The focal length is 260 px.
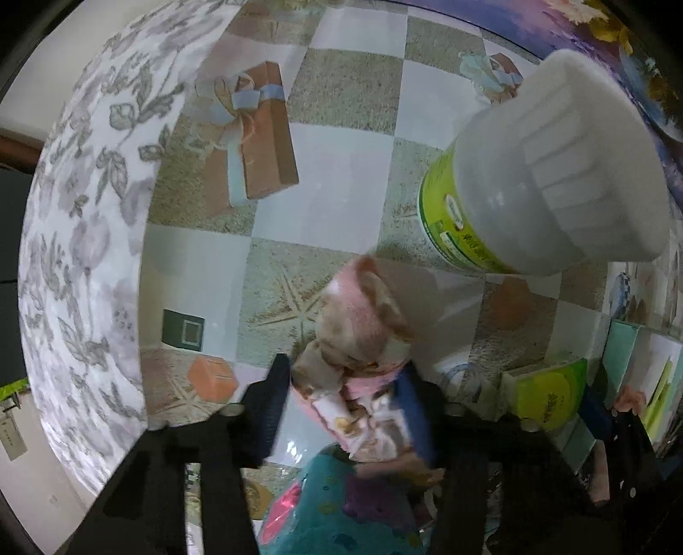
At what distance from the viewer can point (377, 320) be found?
100 mm

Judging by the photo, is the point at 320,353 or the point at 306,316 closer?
the point at 320,353

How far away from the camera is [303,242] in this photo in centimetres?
12.1

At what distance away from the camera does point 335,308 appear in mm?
101

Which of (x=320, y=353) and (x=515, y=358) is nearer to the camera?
(x=320, y=353)

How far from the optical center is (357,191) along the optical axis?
118 millimetres

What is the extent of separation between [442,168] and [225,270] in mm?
109

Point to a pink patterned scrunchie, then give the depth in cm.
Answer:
[363,316], 10.1 cm

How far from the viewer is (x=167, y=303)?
0.407ft

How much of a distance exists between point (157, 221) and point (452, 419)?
17.1cm

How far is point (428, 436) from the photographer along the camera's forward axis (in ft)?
0.23

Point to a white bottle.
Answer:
[533, 192]

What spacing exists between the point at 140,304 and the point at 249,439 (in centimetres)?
11.4

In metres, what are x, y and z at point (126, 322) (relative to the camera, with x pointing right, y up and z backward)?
(-0.142, -0.019, -0.130)

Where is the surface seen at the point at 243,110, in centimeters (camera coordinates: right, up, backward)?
(-5.4, 10.3, -11.4)

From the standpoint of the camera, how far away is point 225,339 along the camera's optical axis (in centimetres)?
12.7

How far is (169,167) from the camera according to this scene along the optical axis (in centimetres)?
11.8

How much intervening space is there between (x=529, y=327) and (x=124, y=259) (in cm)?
25.2
